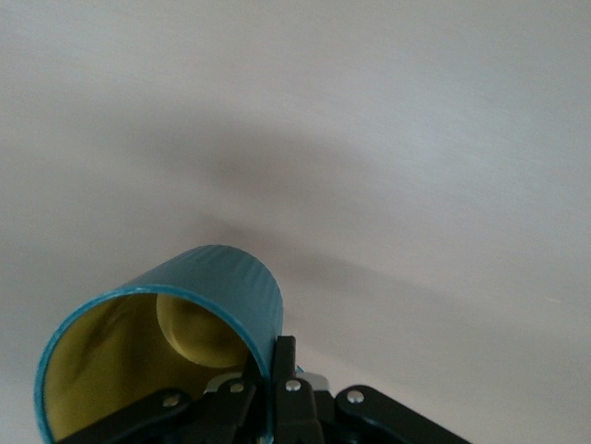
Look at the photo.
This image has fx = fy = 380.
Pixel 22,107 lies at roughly 293 millimetres from the camera.
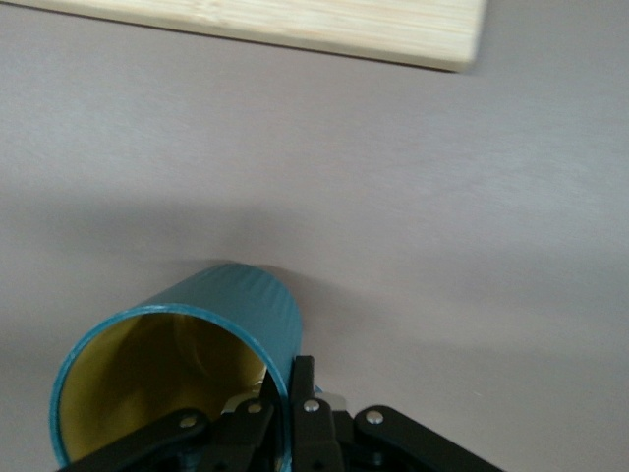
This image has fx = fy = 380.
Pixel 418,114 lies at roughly 213 millimetres from the camera.
